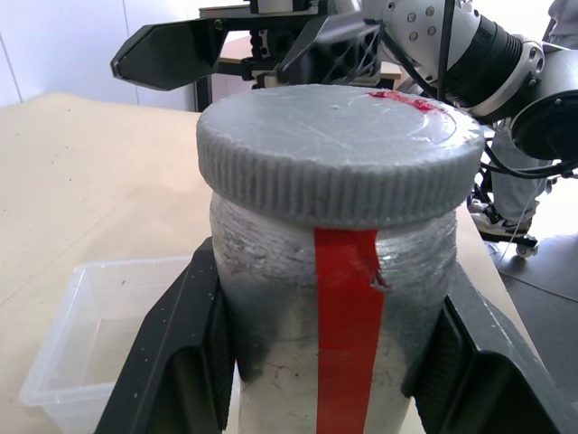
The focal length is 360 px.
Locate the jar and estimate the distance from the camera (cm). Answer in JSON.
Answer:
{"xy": [336, 299], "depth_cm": 5.6}

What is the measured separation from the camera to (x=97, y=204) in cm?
42.5

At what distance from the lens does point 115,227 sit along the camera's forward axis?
39.0 cm

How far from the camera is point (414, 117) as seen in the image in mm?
65

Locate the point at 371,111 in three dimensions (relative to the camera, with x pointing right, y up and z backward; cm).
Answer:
(1.6, 2.0, -6.7)

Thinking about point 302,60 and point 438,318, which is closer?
point 438,318

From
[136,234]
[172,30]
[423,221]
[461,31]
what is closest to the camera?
[423,221]

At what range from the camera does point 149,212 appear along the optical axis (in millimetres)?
419

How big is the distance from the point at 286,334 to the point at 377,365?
0.056 ft

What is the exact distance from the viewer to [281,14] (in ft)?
0.571

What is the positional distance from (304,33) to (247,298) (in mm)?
90

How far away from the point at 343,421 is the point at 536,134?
0.914 ft

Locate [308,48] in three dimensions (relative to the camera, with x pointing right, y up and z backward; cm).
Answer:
(0.6, 5.1, -10.6)

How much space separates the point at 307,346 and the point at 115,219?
39.6cm

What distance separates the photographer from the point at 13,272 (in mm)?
319

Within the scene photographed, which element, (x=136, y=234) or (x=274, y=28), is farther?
(x=136, y=234)

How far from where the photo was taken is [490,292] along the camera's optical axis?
0.324m

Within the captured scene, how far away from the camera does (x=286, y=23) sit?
175mm
